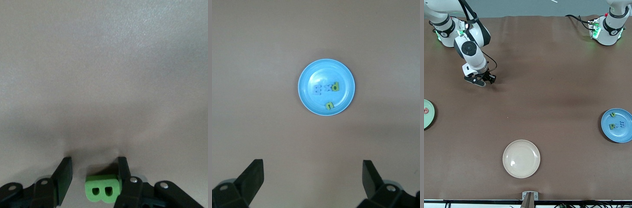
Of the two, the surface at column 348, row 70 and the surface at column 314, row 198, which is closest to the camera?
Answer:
the surface at column 348, row 70
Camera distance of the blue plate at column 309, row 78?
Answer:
603 mm
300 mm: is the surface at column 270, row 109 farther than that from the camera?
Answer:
yes
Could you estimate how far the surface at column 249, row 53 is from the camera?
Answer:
621 mm
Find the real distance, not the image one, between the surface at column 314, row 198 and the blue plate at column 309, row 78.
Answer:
478 mm
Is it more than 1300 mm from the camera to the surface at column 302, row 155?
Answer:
no
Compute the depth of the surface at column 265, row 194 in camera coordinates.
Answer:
687 mm
